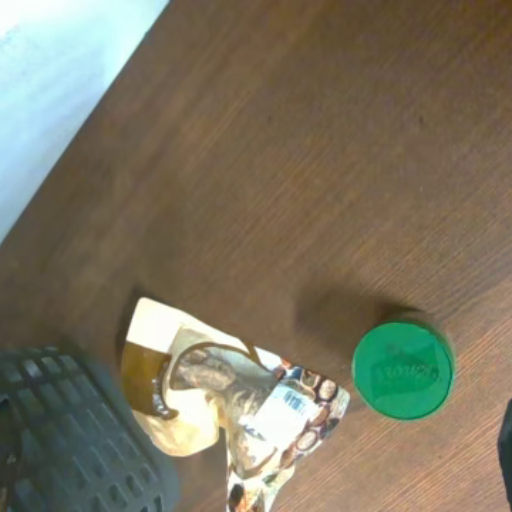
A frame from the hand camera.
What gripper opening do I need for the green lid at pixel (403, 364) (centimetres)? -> 6.5 centimetres
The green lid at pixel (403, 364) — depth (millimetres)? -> 306 millimetres
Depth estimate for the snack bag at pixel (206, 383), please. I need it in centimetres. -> 41.8 centimetres
